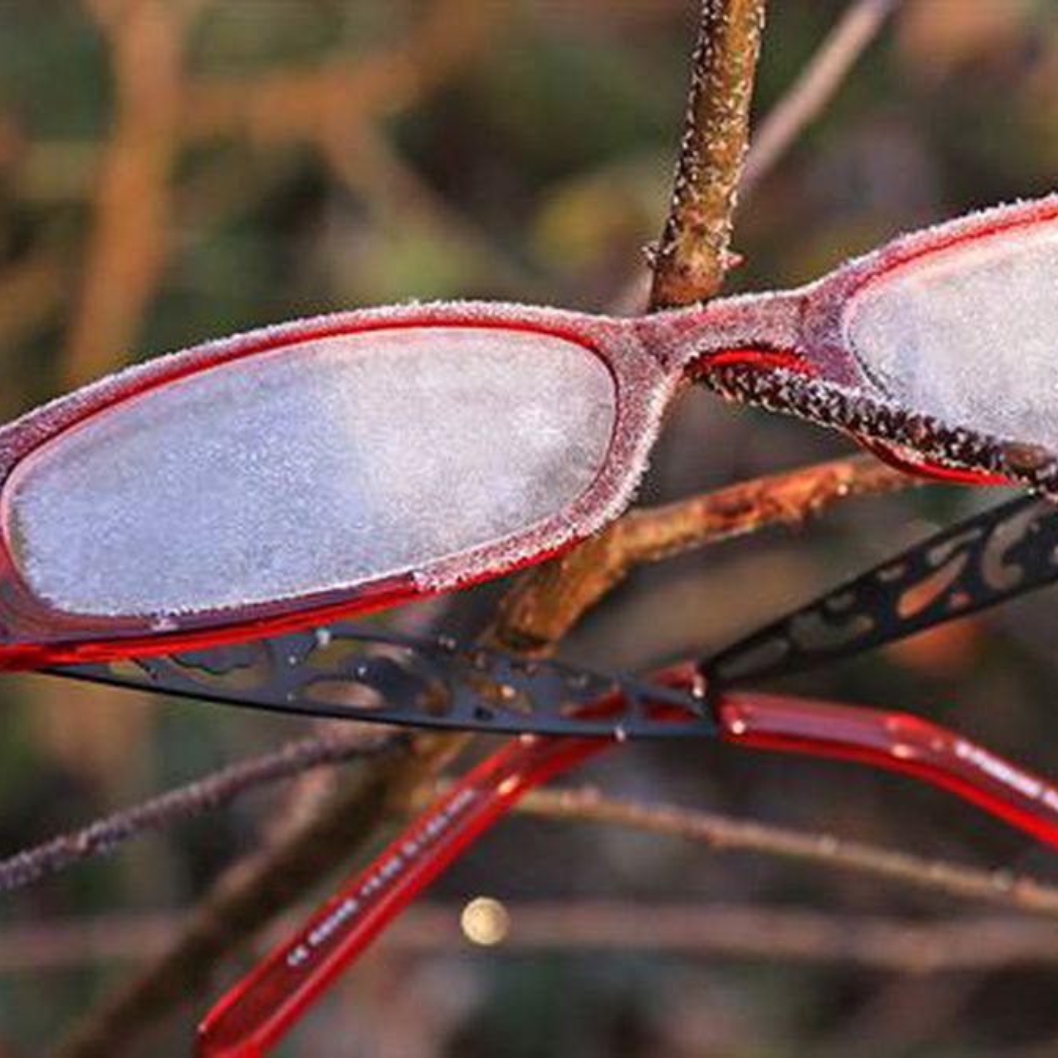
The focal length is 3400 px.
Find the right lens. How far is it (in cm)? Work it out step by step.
Pixel: (307, 469)
Edges: (13, 541), (612, 400)
Span in the image = √((612 − 13)² + (541 − 400)²) = 615 px
Actual span ≈ 5.1 cm
Depth = focal length × actual span / span in the image = 3400 × 5.1 / 615 = 28.2 cm
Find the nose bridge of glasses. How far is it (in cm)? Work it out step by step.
Pixel: (725, 329)
Edges: (642, 340), (800, 319)
Span in the image = √((800 − 642)² + (340 − 319)²) = 159 px
Actual span ≈ 1.3 cm
Depth = focal length × actual span / span in the image = 3400 × 1.3 / 159 = 27.8 cm
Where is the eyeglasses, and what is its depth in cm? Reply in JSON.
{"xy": [585, 406], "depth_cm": 28.6}
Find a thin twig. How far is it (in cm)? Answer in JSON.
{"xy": [1038, 903], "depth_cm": 36.1}
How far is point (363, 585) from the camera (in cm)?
27.1
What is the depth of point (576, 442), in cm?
28.5
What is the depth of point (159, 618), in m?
0.268
